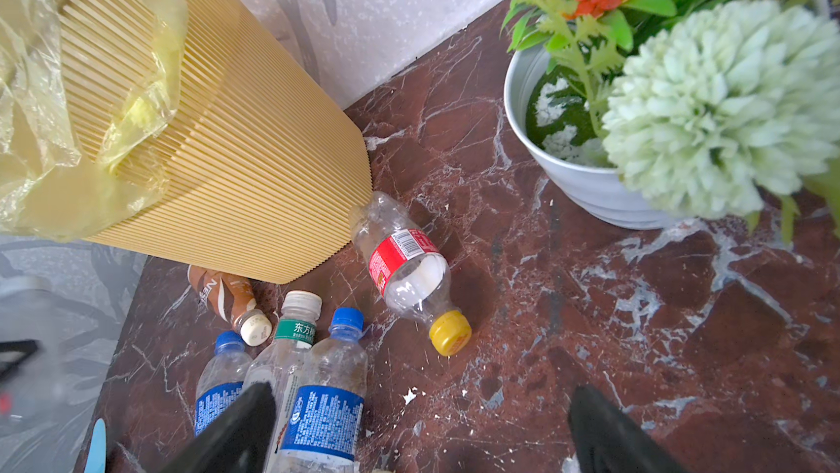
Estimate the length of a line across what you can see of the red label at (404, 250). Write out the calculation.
True size: about 5.7 cm
Opposite edges: (371, 276), (426, 235)
Size in pixels = sqrt((426 - 371)^2 + (276 - 235)^2) = 69 px
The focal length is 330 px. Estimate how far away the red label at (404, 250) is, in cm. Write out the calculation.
Distance = focal length * true size / size in pixels = 330 * 5.7 / 69 = 27.3 cm
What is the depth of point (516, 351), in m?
0.251
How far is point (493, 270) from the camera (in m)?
0.287
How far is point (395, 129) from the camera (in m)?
0.440
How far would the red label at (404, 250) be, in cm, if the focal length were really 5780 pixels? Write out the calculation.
Distance = focal length * true size / size in pixels = 5780 * 5.7 / 69 = 477.5 cm
